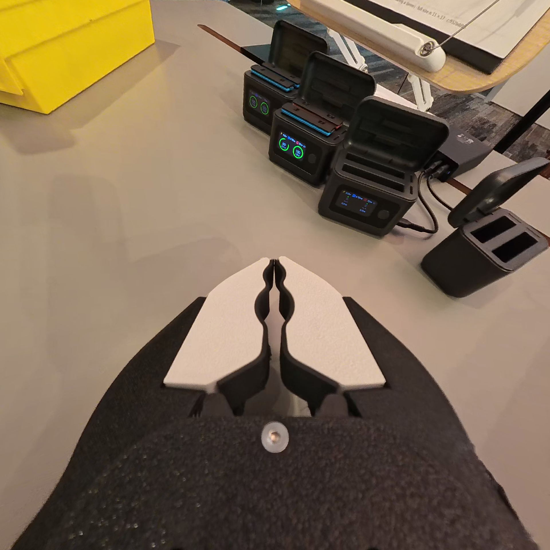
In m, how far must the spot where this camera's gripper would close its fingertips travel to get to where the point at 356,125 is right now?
0.153

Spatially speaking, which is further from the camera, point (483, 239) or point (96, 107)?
point (96, 107)

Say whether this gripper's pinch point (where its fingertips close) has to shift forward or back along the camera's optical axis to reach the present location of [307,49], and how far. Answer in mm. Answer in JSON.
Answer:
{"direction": "forward", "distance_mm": 117}

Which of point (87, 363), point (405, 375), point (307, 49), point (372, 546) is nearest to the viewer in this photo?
point (372, 546)

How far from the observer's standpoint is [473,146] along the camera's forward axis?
1.039ft

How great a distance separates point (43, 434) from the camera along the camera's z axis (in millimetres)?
118

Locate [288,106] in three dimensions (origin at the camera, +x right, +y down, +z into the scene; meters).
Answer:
(0.013, -0.166, 0.228)

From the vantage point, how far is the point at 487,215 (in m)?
0.196

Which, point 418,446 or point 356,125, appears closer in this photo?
point 418,446

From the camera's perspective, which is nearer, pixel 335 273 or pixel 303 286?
pixel 303 286

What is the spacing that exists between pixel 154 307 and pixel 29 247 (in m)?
0.105

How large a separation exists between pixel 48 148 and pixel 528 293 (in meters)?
0.485

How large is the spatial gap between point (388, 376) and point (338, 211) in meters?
0.181

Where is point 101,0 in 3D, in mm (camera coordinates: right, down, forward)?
(-203, -321, 270)

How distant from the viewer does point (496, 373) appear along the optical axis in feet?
0.575

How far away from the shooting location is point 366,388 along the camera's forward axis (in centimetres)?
6.3

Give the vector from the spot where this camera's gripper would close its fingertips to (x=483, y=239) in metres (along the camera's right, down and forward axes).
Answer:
(0.181, -0.022, 0.057)

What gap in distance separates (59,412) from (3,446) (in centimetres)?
2.3

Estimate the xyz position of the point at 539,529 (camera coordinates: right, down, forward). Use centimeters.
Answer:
(14.8, 14.3, 13.0)

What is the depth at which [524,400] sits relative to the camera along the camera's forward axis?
168mm

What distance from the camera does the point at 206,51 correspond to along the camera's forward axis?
15.98 inches

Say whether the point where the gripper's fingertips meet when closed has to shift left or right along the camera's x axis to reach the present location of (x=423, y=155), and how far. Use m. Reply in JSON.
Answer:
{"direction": "right", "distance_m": 0.132}

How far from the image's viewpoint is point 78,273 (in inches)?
6.48

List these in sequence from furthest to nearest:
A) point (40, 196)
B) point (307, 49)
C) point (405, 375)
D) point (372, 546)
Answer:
point (307, 49) > point (40, 196) > point (405, 375) > point (372, 546)

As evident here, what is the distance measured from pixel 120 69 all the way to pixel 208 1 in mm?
456

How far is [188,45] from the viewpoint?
40.9cm

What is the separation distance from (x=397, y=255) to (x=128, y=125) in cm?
32.4
